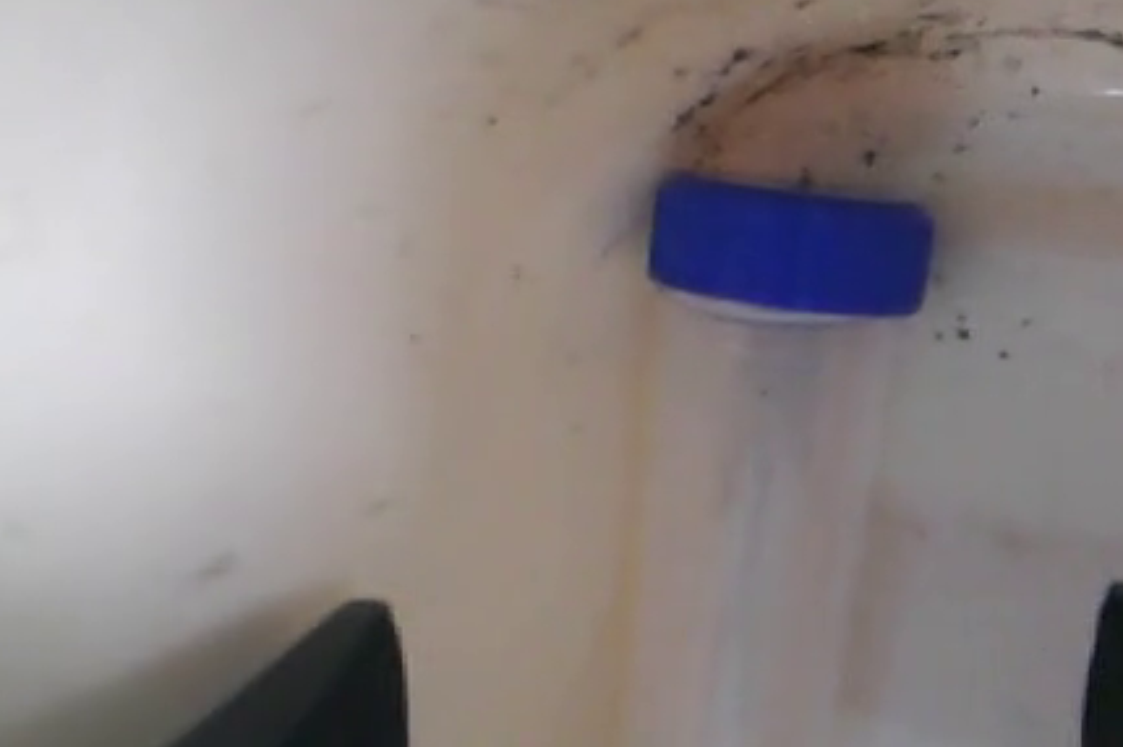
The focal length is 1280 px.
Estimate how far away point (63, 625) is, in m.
0.102
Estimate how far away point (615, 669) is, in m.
0.185
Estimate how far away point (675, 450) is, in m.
0.181
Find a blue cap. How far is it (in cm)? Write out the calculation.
Location: (790, 246)
Edges: (654, 231), (929, 269)
Size in the image = sqrt((929 - 654)^2 + (269 - 231)^2) = 278 px
Real size ≈ 3.3 cm
Distance = focal length * real size / size in the image = 1280 * 3.3 / 278 = 15.2 cm
